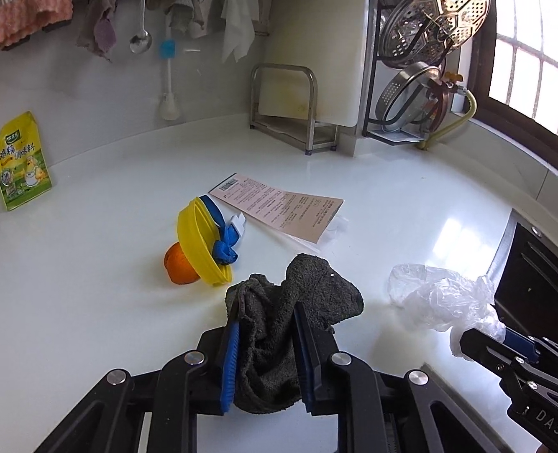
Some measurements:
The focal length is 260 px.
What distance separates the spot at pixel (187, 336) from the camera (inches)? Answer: I'd say 6.9 inches.
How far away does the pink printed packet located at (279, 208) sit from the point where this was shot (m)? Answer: 0.293 meters from the camera.
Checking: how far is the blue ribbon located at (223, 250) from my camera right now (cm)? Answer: 21.1 centimeters.
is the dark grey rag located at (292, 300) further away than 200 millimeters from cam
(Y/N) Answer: N
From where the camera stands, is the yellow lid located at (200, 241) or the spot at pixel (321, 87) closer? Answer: Going with the yellow lid located at (200, 241).
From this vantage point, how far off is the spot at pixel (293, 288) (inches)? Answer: Looks like 4.6 inches.
